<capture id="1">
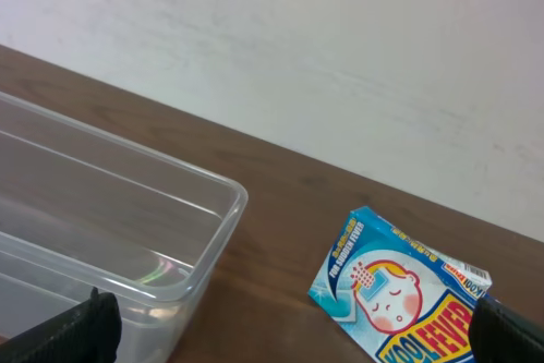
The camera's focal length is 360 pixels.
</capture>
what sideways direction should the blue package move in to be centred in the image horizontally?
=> left
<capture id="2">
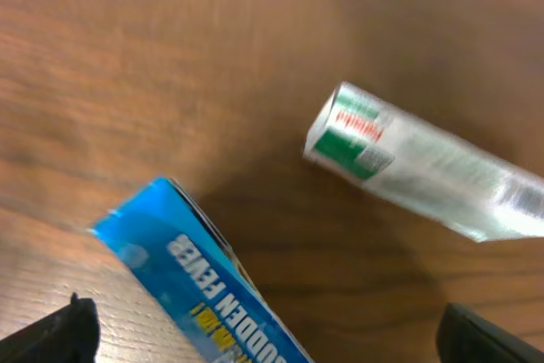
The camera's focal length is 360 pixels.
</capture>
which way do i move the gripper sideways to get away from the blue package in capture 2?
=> right
